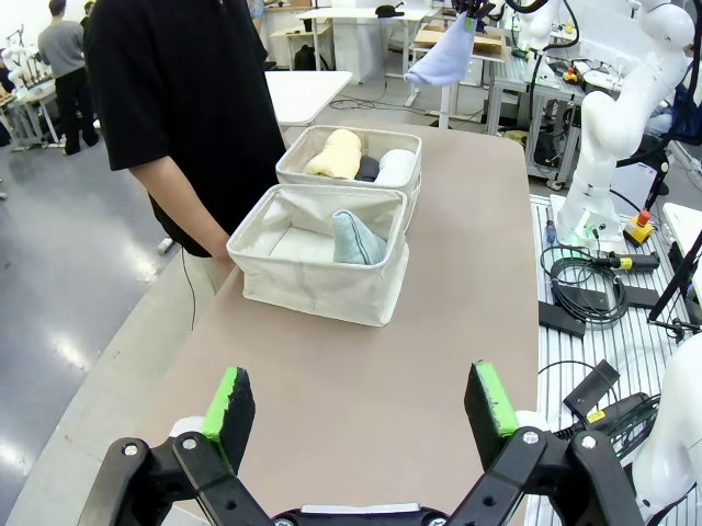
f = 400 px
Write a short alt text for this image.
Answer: A person in a black shirt stands at a brown table holding two white fabric bins of rolled cloths, with a robot gripper in the foreground.
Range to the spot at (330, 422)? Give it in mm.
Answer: 551 millimeters
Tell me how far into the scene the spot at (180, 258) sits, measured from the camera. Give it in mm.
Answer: 2159 millimeters
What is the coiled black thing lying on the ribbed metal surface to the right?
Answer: It is a coil of black cable.
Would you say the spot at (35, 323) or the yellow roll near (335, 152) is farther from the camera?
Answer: the spot at (35, 323)
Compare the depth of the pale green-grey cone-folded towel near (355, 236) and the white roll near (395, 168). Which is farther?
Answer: the white roll
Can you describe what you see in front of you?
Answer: I see a brown-topped table with white fabric bins of rolled cloths, a person in black standing beside it, my green-tipped black gripper jaws at the bottom, and white robot arms and cables in a workshop around it.
